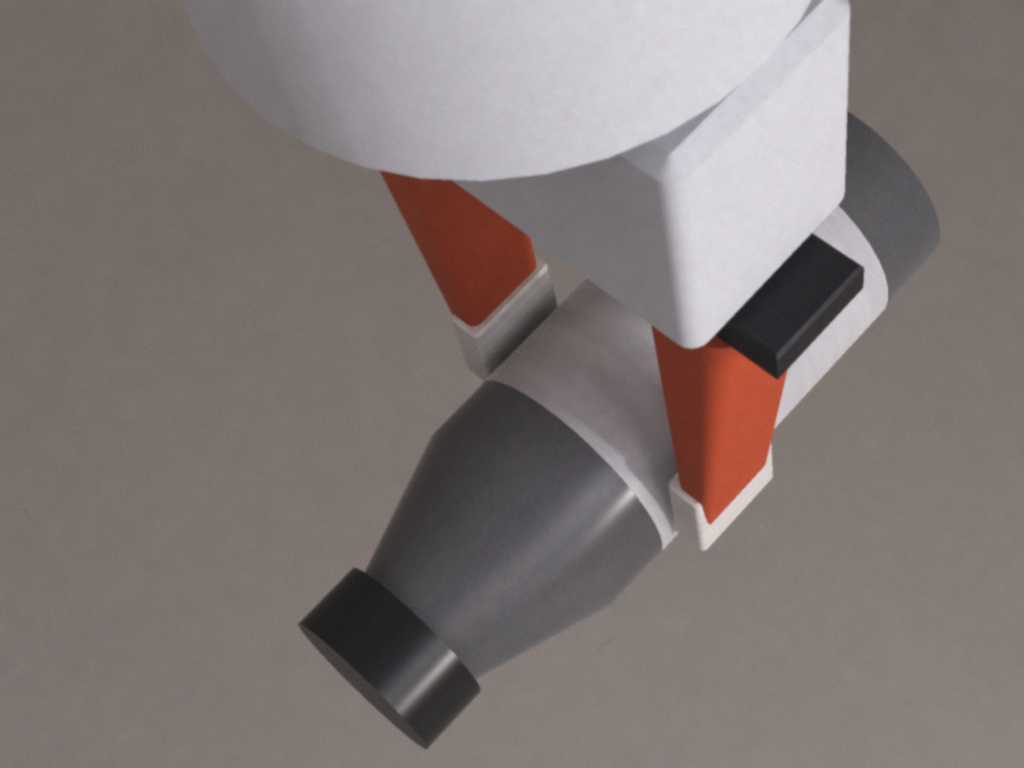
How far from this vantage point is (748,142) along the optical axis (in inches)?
7.64

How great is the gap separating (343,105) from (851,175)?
0.152m

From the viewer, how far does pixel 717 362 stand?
23.2 cm

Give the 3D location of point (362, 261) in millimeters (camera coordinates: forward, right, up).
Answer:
(939, -78, 64)

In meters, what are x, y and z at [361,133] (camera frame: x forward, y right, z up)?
(0.182, -0.015, 0.025)

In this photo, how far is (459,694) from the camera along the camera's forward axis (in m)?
0.295

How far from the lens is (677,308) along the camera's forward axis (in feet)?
0.694

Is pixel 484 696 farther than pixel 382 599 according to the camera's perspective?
Yes

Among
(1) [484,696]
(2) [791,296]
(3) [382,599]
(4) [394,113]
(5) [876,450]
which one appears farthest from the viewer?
(5) [876,450]

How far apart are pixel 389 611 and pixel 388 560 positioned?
11mm

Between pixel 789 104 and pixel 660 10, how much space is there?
0.033m

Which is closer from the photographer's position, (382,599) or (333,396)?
(382,599)

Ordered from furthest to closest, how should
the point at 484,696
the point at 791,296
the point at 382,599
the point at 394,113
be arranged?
the point at 484,696, the point at 382,599, the point at 791,296, the point at 394,113

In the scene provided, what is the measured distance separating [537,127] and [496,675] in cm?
57.1

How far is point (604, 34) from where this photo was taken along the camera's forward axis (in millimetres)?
167

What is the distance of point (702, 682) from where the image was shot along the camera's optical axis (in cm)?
72.7

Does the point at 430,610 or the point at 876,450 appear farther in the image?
the point at 876,450

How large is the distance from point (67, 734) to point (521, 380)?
18.24 inches

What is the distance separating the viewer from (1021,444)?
0.832m

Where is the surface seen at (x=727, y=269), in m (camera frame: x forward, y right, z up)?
(0.211, 0.025, 0.013)

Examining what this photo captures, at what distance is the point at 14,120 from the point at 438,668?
2.706 feet

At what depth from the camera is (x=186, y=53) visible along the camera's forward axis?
109.9 cm

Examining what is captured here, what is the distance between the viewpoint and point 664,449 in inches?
11.72
